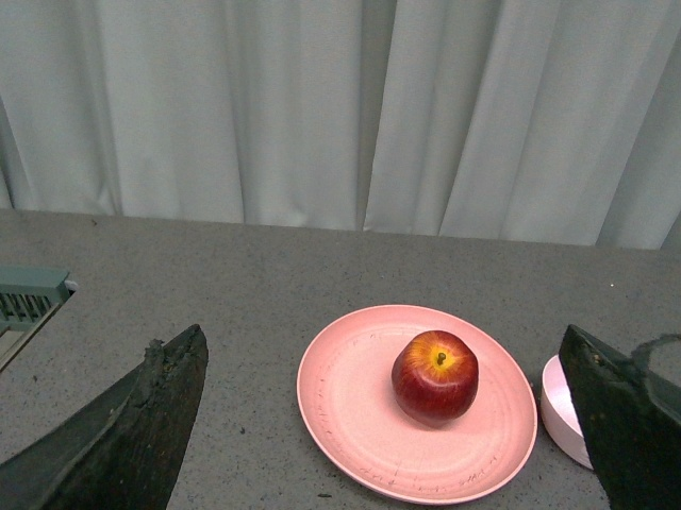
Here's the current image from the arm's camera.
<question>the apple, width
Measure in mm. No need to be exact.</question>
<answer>82 millimeters</answer>
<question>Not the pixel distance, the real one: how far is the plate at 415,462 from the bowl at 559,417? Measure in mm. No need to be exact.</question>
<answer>132 millimeters</answer>
